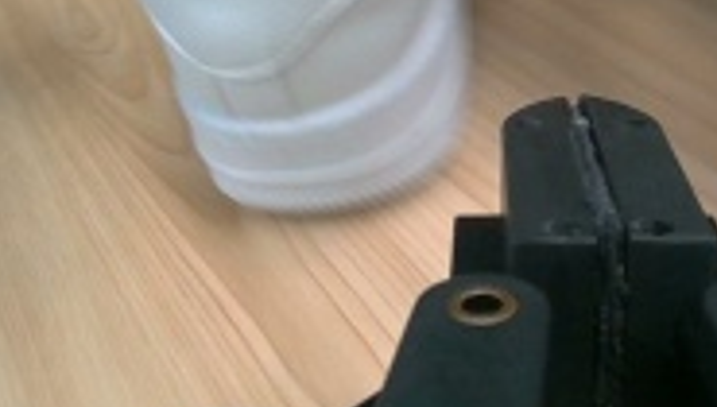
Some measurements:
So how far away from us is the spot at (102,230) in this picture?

275mm

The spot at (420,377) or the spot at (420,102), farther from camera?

the spot at (420,102)

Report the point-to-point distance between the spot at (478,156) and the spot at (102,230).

117mm

